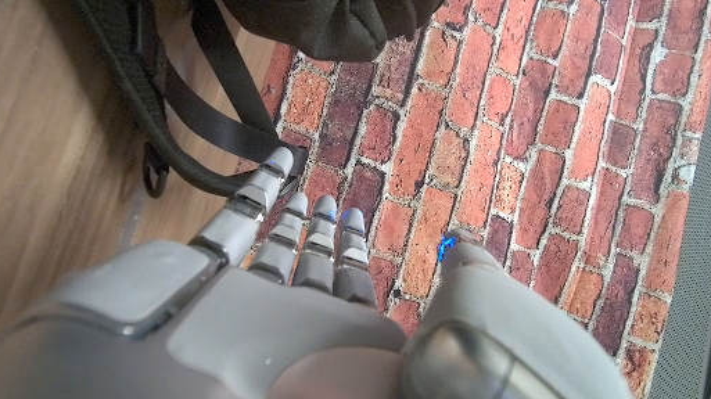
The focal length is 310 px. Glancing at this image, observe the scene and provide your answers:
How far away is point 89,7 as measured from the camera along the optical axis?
12.6 centimetres

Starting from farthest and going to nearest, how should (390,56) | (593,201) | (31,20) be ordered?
(593,201) → (390,56) → (31,20)

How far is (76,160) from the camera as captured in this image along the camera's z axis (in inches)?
6.40

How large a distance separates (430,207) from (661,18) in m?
0.609

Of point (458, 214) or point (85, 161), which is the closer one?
point (85, 161)

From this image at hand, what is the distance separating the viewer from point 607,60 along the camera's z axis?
648 mm

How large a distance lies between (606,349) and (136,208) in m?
0.815

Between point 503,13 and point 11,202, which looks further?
point 503,13

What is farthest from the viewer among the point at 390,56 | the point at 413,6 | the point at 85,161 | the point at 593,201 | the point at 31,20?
the point at 593,201

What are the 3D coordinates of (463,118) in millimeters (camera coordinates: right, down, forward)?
(196, -136, 580)

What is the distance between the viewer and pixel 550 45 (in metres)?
0.631

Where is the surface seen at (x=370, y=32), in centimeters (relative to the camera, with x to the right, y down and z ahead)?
(1.0, -11.0, 22.8)

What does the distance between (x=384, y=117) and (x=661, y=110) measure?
0.565 meters

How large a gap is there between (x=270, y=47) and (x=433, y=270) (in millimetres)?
453

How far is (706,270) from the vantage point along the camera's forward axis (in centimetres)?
111.0

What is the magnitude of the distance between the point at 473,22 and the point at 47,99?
634 mm

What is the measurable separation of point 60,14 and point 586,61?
79.2 centimetres

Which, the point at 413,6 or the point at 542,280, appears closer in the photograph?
the point at 413,6

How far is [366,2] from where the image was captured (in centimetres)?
21.3

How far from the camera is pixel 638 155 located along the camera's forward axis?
0.641 metres

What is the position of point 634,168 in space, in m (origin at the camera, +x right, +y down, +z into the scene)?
(0.550, -0.055, 0.638)

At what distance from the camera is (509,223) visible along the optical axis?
60.3cm

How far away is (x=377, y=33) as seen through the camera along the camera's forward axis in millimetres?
233
